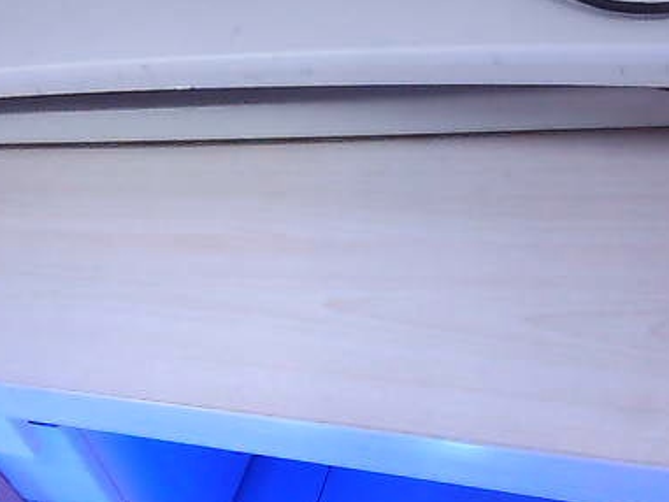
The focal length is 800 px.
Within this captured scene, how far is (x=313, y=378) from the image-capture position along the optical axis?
0.29 metres

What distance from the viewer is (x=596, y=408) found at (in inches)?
10.06

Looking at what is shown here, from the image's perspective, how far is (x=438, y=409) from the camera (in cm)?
26.6

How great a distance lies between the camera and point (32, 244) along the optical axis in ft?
1.27

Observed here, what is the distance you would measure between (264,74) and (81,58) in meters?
0.10

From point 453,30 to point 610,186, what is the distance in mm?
88

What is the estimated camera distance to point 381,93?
361mm

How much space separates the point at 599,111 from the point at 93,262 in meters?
0.23

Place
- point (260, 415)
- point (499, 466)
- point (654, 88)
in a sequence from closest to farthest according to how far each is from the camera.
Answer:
point (499, 466) < point (260, 415) < point (654, 88)

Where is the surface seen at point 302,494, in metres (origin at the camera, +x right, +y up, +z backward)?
(-0.044, -0.340, -1.100)

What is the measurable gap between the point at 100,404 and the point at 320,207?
0.424ft

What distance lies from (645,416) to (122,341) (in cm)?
19.6

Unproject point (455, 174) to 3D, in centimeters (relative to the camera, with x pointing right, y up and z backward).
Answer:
(5.3, 3.3, -35.8)

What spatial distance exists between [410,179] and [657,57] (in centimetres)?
10.9

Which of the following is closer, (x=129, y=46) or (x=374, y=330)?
(x=374, y=330)

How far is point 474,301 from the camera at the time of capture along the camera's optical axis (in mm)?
300

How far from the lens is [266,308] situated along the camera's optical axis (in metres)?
0.32

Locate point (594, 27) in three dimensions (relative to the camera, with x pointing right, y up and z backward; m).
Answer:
(0.096, 0.082, -0.313)

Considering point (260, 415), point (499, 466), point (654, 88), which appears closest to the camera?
point (499, 466)

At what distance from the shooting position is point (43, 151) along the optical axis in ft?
1.49

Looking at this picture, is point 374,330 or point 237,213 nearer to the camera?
point 374,330

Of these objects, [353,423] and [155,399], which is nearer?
[353,423]

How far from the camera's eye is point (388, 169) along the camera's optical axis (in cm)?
37.0
